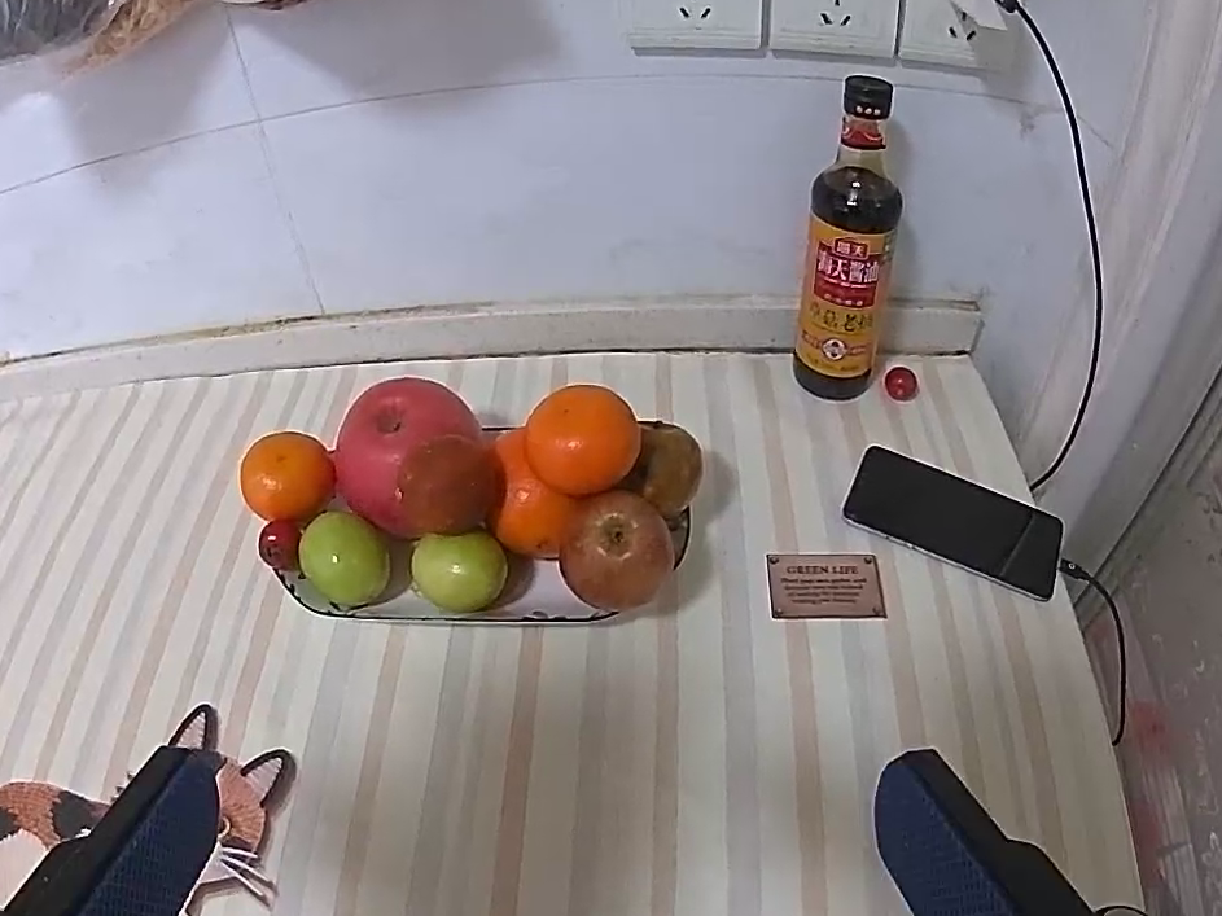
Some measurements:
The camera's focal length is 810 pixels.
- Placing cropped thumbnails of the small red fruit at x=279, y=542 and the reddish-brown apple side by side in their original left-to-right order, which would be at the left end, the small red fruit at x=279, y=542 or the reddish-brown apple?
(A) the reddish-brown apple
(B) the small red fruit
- (B) the small red fruit
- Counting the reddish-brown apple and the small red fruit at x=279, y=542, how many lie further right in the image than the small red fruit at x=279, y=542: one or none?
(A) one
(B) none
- (A) one
